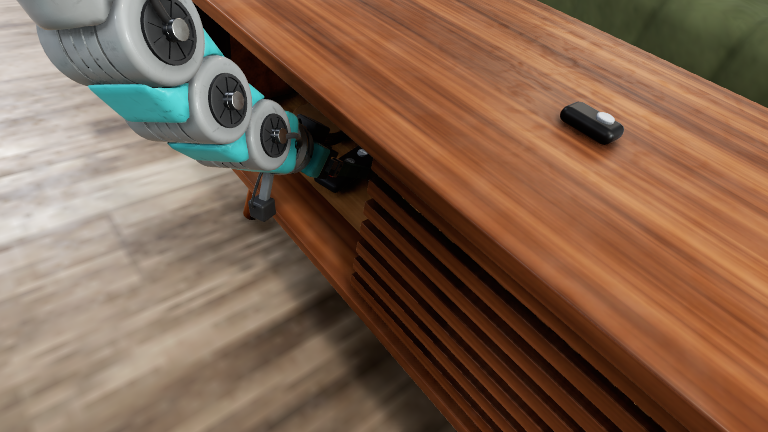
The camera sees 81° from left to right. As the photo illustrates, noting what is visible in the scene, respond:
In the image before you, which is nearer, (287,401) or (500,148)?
(500,148)

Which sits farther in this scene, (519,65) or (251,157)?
(519,65)

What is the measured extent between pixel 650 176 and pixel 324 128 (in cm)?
35.7

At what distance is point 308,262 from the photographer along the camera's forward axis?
0.817 metres

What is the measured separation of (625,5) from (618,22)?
41mm

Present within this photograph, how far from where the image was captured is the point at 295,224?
0.606 metres

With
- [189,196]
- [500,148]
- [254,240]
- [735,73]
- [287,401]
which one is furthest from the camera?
[735,73]

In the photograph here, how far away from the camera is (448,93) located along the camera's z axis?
1.549 ft

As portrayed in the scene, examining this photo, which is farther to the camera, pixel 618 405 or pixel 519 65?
pixel 519 65

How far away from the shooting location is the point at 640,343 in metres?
0.276

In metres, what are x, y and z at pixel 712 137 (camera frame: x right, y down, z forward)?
(0.366, -0.087, 0.502)

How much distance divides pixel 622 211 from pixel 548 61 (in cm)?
28.8

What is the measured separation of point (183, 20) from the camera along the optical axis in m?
0.314

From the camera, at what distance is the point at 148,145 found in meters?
0.975

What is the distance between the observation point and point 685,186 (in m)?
0.417

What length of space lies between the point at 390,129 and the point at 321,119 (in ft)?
1.223

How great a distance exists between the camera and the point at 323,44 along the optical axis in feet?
1.664

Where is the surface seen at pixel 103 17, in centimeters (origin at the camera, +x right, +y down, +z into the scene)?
(-17.7, -12.5, 28.3)

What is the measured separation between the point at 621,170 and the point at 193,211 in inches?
28.84

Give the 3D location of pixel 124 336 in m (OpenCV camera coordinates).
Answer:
(-0.381, 0.177, 0.660)

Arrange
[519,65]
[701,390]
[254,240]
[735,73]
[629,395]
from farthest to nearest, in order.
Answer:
[735,73] > [254,240] > [519,65] > [629,395] > [701,390]

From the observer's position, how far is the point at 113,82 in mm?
328

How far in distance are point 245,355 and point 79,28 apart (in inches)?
19.64
